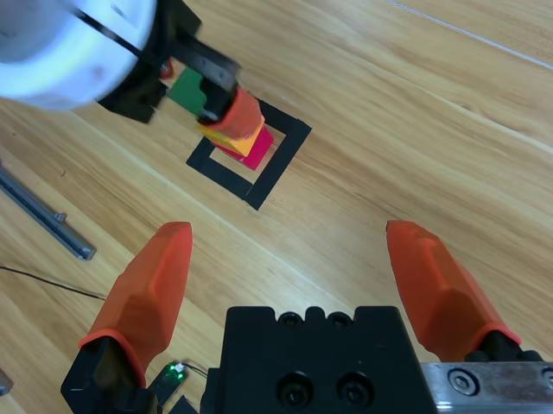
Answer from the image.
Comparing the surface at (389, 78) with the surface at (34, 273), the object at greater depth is the surface at (34, 273).
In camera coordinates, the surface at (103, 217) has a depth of 39.5 cm.
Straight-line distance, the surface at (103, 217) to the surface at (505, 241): 41.7 cm.
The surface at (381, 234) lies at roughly 32.0 cm from the camera.
